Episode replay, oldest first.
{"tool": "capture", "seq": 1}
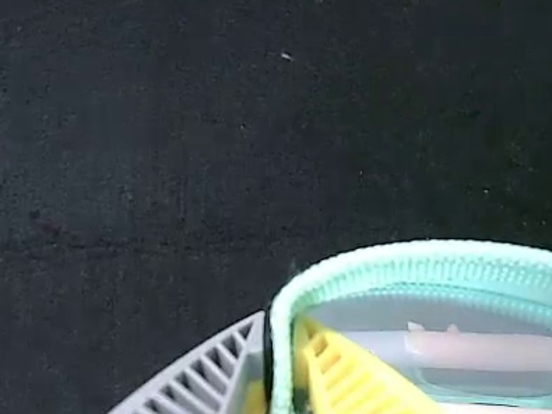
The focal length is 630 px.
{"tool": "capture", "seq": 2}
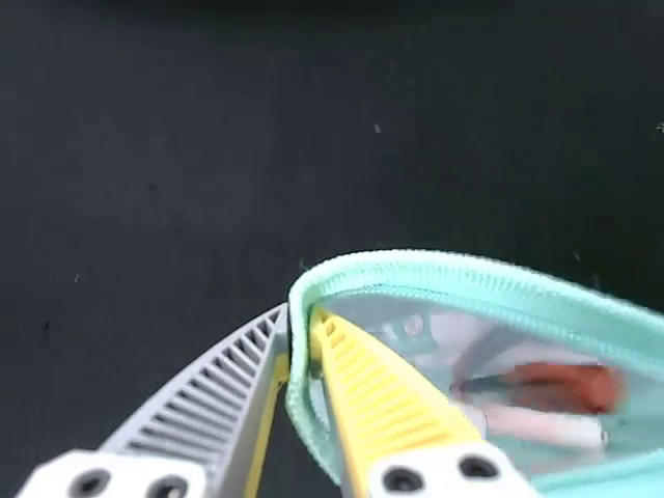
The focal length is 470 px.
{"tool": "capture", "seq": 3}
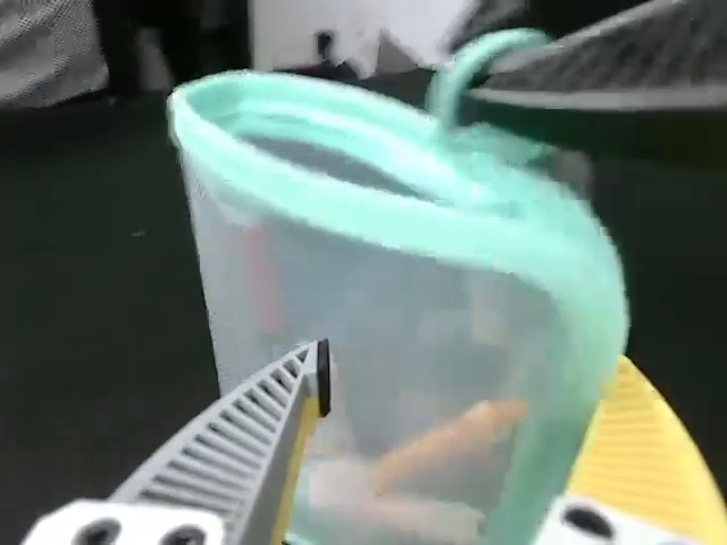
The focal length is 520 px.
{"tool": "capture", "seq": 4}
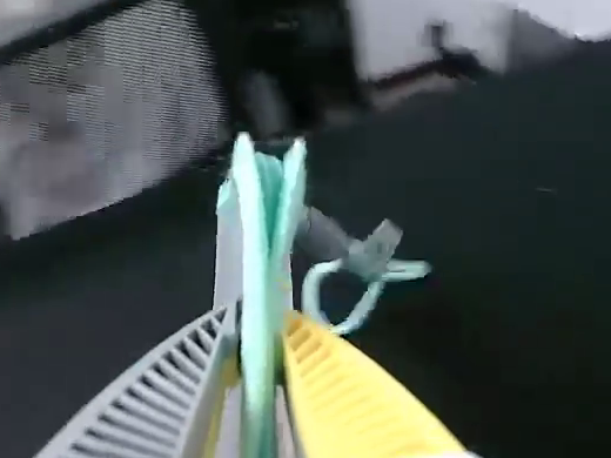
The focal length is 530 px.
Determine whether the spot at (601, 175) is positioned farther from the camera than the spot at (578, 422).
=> yes
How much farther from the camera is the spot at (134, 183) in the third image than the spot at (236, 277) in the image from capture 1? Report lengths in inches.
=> 4.1 inches
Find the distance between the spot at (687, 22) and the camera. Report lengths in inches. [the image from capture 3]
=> 3.1 inches
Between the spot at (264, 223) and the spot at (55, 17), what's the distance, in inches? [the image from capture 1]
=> 5.8 inches
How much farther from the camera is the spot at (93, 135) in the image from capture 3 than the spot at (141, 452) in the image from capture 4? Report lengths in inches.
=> 13.6 inches
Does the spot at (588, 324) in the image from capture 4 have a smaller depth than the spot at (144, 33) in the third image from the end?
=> yes
